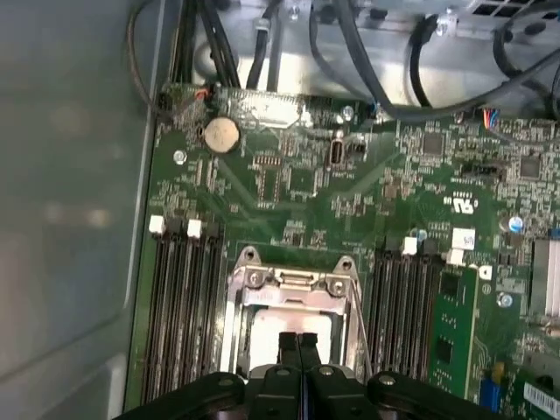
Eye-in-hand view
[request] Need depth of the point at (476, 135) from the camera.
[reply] 202mm
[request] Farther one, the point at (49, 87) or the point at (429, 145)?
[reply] the point at (429, 145)
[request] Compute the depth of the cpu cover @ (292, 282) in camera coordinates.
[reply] 193mm
